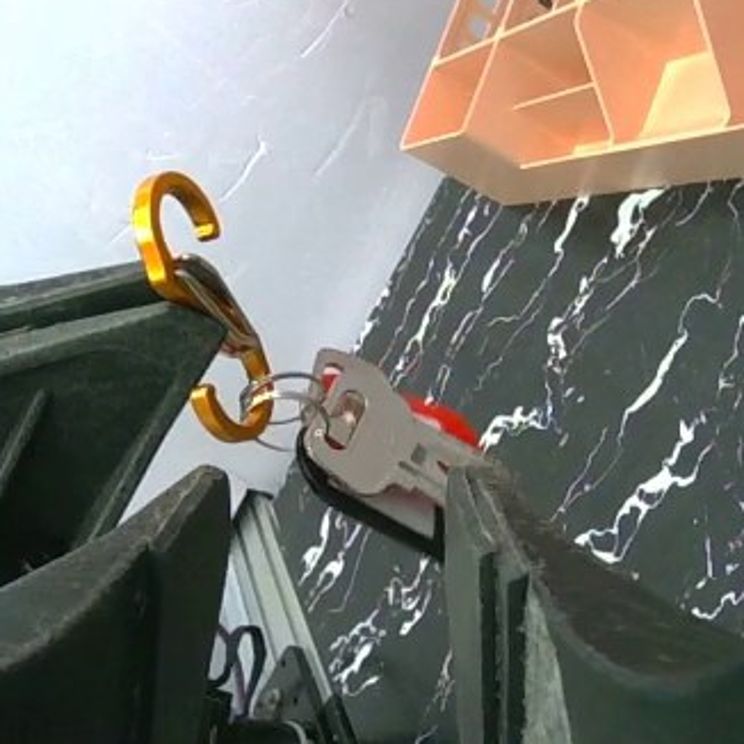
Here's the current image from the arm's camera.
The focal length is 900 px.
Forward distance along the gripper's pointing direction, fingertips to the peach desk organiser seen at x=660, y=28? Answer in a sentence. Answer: The approach-axis offset between the TCP and the peach desk organiser seen at x=660, y=28 is 13.4in.
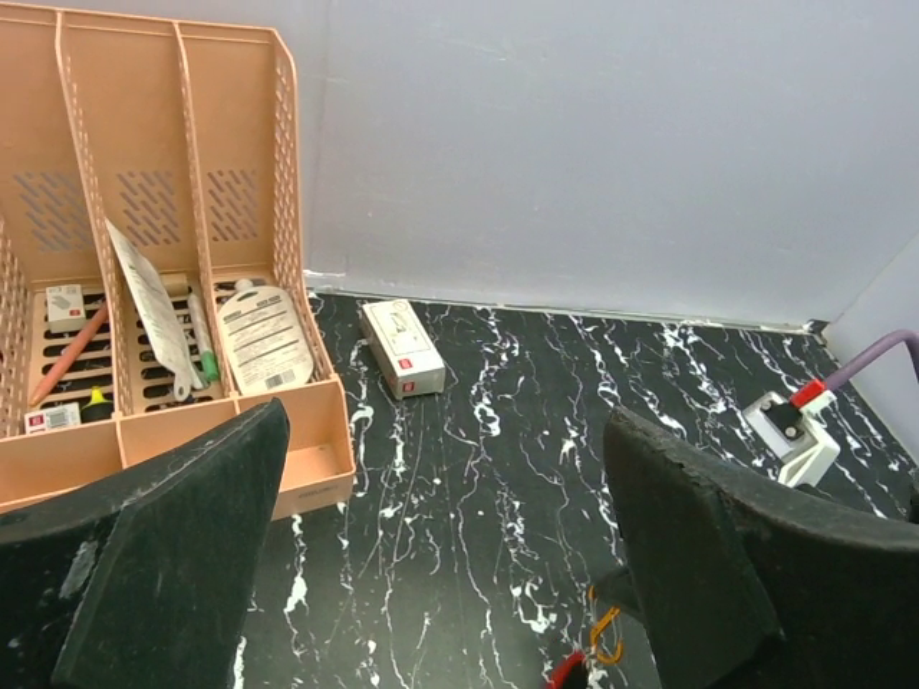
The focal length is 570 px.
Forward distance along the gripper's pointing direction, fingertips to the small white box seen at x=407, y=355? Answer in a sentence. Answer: The approach-axis offset between the TCP and the small white box seen at x=407, y=355 is 11.2in.
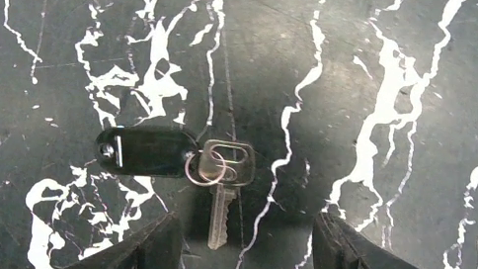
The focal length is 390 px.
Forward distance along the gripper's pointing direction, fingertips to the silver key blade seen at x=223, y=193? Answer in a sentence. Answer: The approach-axis offset between the TCP and the silver key blade seen at x=223, y=193 is 1.0in.
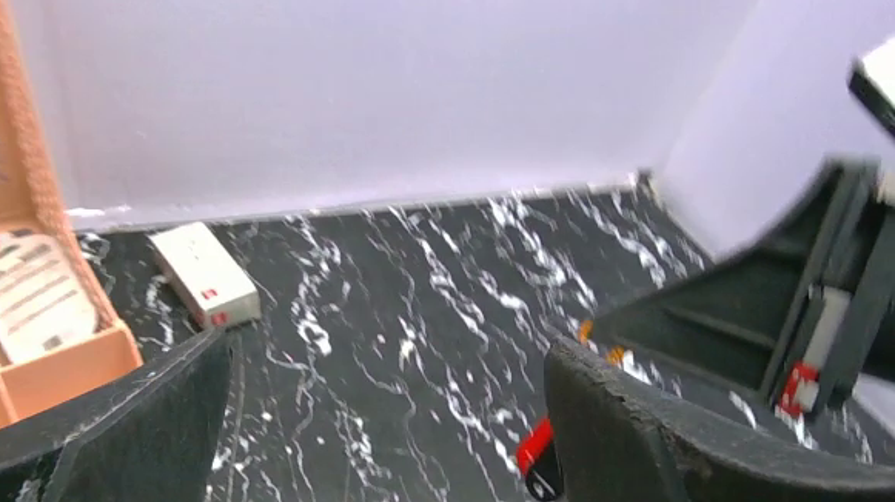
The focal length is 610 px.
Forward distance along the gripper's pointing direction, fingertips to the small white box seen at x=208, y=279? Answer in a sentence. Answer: The approach-axis offset between the TCP and the small white box seen at x=208, y=279 is 10.5in.
